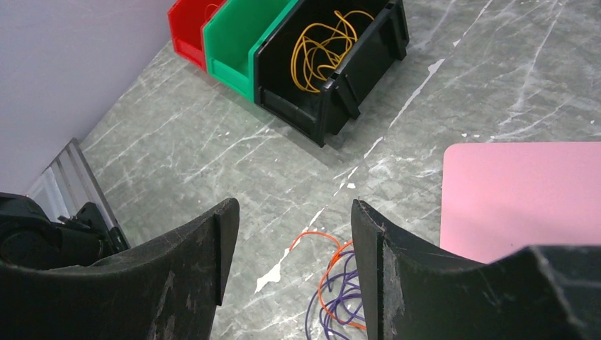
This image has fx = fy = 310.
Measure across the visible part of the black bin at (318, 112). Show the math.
Physical size ≈ 12.9 cm
Edges: (285, 18), (373, 86)
Apparent size = sqrt((373 - 285)^2 + (86 - 18)^2) = 111 px
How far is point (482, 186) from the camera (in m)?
0.273
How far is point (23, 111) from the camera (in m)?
0.538
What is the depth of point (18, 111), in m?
0.533
